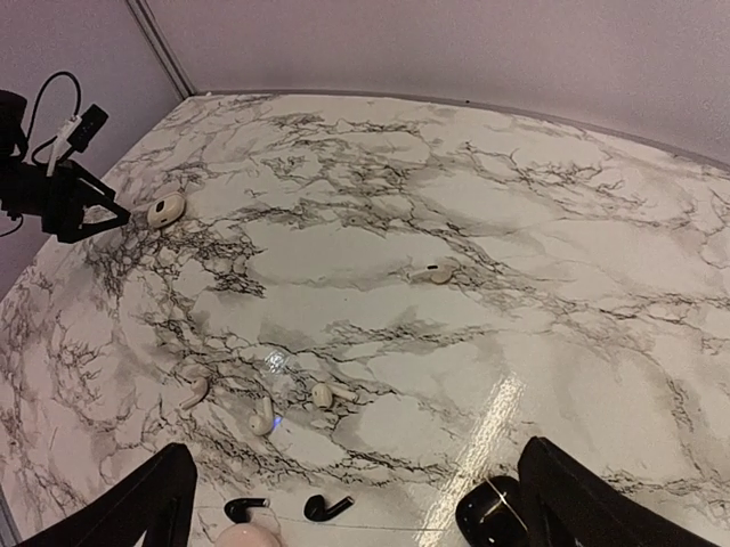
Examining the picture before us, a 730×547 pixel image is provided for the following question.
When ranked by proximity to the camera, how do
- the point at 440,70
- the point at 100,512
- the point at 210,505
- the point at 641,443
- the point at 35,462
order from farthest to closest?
1. the point at 440,70
2. the point at 35,462
3. the point at 210,505
4. the point at 641,443
5. the point at 100,512

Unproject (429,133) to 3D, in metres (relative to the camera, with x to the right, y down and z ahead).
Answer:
(0.084, -0.156, 0.424)

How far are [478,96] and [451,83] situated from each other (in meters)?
0.039

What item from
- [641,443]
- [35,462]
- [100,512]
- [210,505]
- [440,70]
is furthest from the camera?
[440,70]

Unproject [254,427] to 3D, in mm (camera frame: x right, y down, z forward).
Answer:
(-72, 112, 259)

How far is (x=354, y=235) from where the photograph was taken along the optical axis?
36.0cm

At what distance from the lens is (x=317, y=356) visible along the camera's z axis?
11.64 inches

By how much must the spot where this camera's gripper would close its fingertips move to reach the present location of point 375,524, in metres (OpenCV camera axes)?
(0.012, 0.106, 0.116)

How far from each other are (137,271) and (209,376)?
20.2cm

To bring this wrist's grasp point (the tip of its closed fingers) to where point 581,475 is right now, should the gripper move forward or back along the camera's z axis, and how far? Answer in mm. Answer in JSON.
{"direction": "back", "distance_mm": 24}

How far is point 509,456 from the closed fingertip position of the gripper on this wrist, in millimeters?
166

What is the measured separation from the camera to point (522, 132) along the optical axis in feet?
1.269

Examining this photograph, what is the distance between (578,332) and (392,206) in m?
0.202

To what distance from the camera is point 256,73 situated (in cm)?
64.6

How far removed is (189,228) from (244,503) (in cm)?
32.3

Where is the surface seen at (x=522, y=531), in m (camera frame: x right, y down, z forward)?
(0.091, 0.142, 0.169)

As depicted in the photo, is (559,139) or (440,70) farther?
(440,70)

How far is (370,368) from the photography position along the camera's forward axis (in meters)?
0.278

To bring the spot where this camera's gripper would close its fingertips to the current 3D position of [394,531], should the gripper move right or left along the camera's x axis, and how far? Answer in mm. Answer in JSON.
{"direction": "right", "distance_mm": 23}

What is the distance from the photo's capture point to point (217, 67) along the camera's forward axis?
68.8cm

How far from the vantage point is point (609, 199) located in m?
0.304

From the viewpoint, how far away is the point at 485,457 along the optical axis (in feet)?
0.715

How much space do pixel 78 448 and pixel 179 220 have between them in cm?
29.7

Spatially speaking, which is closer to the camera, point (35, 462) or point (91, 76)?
point (35, 462)

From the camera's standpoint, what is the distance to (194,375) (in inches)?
12.41

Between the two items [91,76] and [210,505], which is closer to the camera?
[210,505]

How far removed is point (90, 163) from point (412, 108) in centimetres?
65.5
